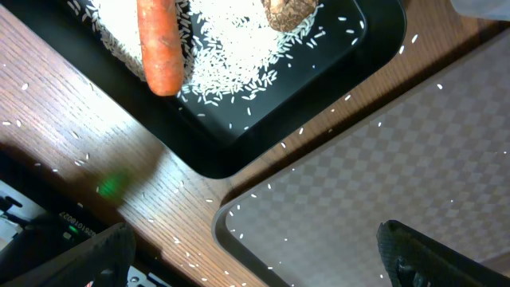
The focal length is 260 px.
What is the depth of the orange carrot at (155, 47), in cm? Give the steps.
Real span ~ 2.6 cm
Edge pixels: (142, 49), (180, 44)
Apparent span = sqrt((180 - 142)**2 + (49 - 44)**2) = 38 px
Distance = focal length * real span / apparent span = 260 * 2.6 / 38 = 17.8 cm
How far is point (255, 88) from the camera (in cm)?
21.9
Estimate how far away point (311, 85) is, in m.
0.216
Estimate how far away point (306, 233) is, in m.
0.301
